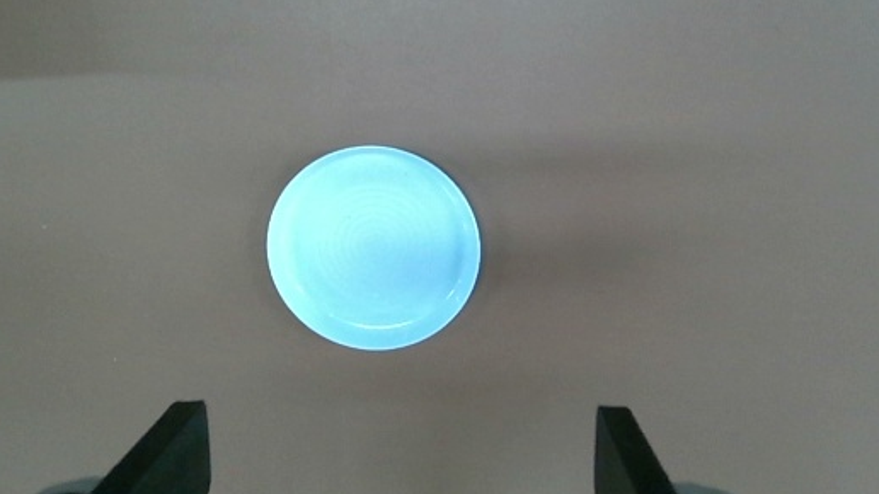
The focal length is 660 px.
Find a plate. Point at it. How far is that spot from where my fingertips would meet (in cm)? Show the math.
Where the fingertips would meet: pixel (408, 423), depth ≈ 16.4 cm
Plate: pixel (373, 247), depth ≈ 59.2 cm
Forward = object depth − fingertip depth = 59.2 − 16.4 = 42.8 cm
Right of the fingertips ≈ -5.9 cm
Down from the fingertips ≈ -0.2 cm
Straight-line distance = √(forward² + right² + down²) = √(42.8² + (-5.9)² + (-0.2)²) = 43.2 cm
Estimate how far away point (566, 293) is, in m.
0.599
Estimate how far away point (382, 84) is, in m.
0.564
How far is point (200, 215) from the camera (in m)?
0.592
